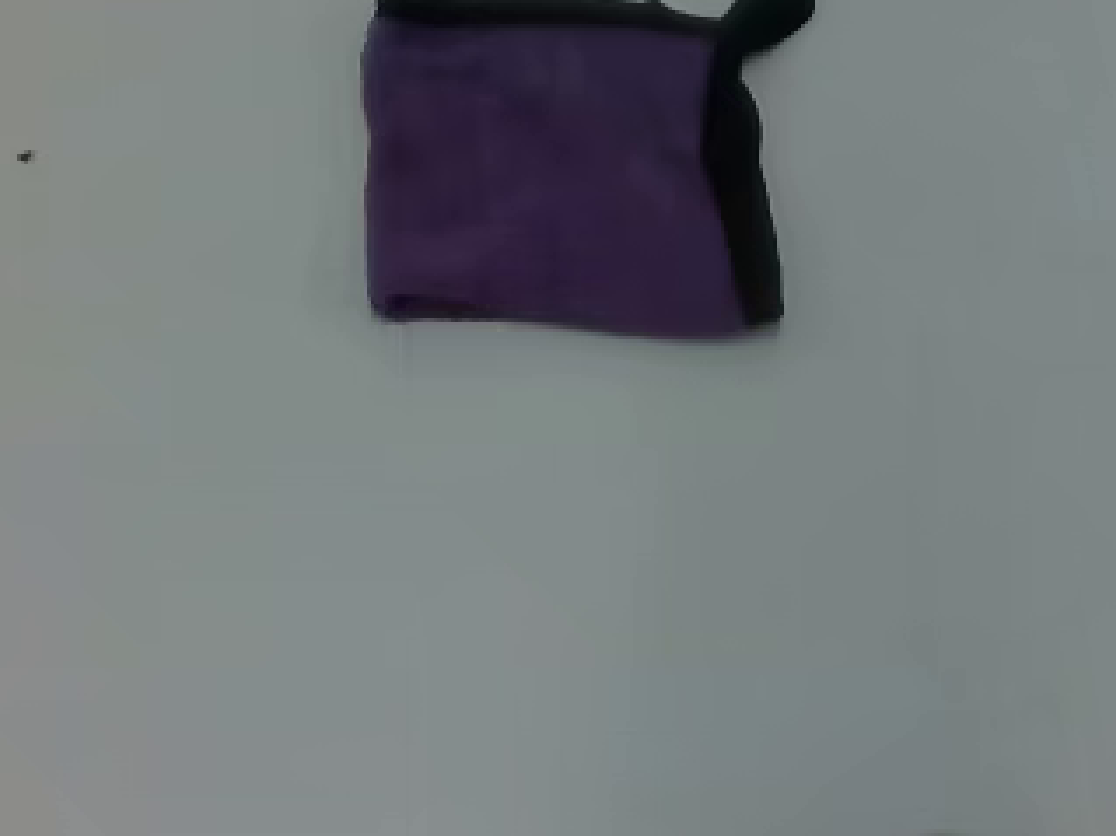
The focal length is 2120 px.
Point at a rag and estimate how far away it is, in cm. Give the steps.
Pixel: (568, 176)
Edge pixels: (369, 155), (760, 155)
Size in pixels = 760 − 369 = 391 px
Actual size ≈ 10.9 cm
Depth = focal length × actual size ÷ size in pixels = 2120 × 10.9 ÷ 391 = 59.1 cm
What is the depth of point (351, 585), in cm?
52.6
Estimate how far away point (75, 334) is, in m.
0.56
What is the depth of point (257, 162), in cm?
59.4
